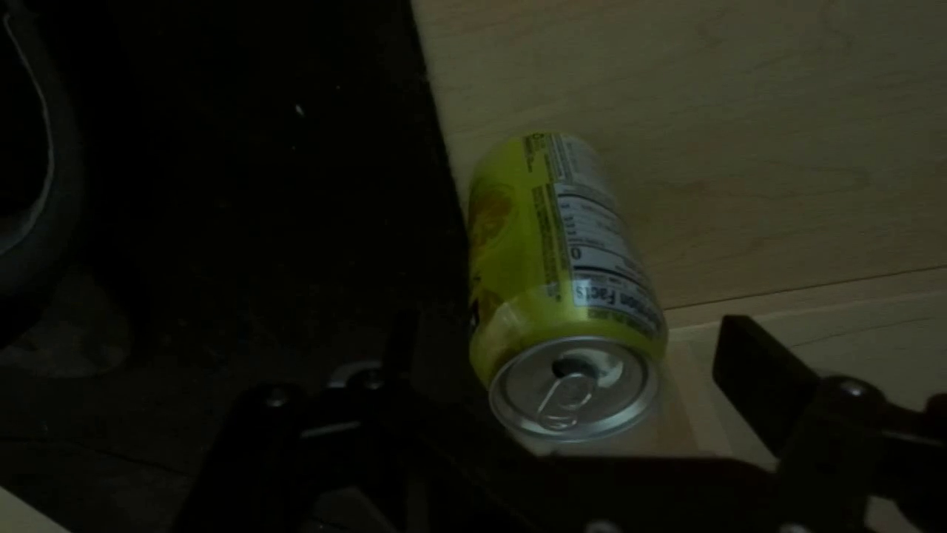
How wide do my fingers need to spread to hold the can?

My estimate is 6.0 cm.

